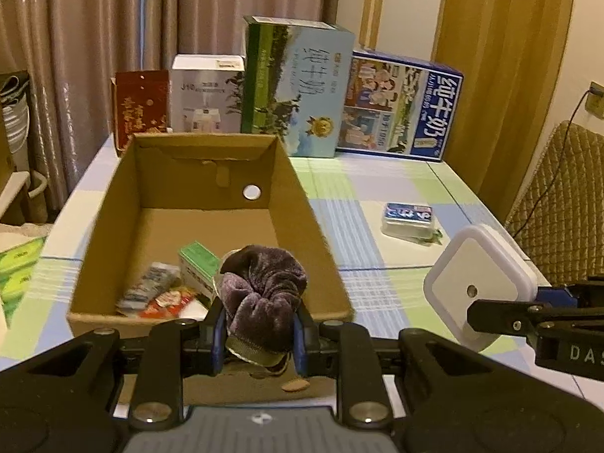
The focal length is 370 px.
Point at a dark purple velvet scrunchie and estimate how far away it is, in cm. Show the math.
Position in the image: (263, 285)
Endpoints: (220, 287), (298, 305)
Span in the image = sqrt((298 - 220)^2 + (305 - 287)^2) = 80 px
Actual span: about 3.0 cm
Depth = focal length * actual span / span in the image = 370 * 3.0 / 80 = 13.9 cm
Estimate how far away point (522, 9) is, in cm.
69.5
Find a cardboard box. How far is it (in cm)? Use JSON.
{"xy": [401, 101], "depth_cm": 74.1}
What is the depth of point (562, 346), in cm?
11.0
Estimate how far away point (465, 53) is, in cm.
76.9
